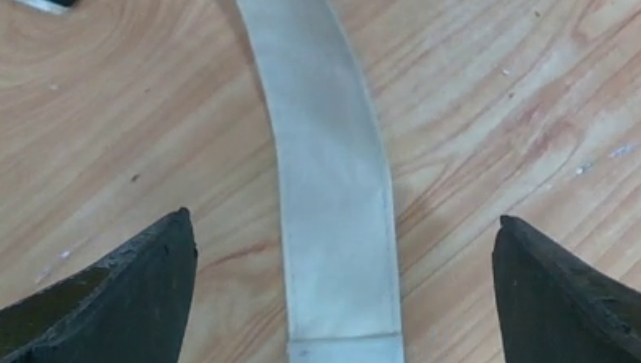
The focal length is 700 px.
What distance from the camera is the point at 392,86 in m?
0.180

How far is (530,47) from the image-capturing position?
179mm

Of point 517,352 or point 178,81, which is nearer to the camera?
point 517,352

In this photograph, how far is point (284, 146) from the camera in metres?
0.182

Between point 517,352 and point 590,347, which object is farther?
point 517,352

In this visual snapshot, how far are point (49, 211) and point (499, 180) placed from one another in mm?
117

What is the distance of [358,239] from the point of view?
18.4 centimetres

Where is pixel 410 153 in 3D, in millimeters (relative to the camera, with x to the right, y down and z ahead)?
(24, -8, 182)

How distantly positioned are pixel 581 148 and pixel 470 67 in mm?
37

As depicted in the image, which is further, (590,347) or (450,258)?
(450,258)

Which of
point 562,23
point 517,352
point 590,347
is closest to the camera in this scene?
point 590,347

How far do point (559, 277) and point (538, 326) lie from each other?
1.1 centimetres

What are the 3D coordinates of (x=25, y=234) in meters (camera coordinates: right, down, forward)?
(-0.076, 0.013, 0.184)

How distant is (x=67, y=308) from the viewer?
0.096m

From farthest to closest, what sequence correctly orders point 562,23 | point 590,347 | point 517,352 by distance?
point 562,23 > point 517,352 > point 590,347

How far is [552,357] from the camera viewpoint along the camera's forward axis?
0.354ft

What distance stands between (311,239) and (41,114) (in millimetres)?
76

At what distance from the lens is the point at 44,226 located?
0.184 meters

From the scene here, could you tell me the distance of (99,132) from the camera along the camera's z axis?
18.1 cm

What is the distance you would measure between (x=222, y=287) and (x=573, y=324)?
0.107m

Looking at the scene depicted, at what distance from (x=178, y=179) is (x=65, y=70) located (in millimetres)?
40

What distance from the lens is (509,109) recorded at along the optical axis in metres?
0.181

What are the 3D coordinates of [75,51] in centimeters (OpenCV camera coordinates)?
(-6.2, -3.3, 17.9)
